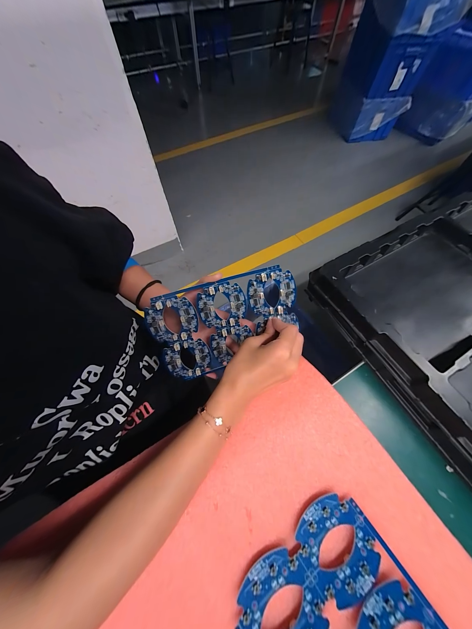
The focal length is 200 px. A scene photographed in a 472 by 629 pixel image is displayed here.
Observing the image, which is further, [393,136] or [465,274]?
[393,136]

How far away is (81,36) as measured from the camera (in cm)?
51.9

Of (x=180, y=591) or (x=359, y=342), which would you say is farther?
(x=359, y=342)

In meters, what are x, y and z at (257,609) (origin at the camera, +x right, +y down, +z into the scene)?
(0.017, 0.242, 0.164)

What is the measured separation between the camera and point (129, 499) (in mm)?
163

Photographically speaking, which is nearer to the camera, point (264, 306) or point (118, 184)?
point (264, 306)

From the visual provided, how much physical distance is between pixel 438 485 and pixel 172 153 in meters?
2.489

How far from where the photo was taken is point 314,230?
1.360 m

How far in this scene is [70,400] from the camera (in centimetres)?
18.6

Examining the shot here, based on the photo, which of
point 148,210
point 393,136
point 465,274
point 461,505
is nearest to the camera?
point 461,505

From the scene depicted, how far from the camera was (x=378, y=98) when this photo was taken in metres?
1.520

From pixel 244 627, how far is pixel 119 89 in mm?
1108

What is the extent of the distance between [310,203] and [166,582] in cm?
247.8

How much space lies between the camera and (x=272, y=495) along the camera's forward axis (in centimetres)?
20.2

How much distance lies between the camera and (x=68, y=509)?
20.4 centimetres

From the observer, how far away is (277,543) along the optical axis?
0.184m

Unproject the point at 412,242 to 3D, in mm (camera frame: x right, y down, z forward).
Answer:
(293, -119, 332)

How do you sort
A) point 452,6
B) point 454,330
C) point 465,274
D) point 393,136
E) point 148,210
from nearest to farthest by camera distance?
1. point 454,330
2. point 465,274
3. point 148,210
4. point 452,6
5. point 393,136

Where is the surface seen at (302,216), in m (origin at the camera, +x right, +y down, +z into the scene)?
(0.717, -1.052, 2.148)

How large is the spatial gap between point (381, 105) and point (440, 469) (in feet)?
7.971

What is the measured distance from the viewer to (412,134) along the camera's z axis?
170.8 centimetres
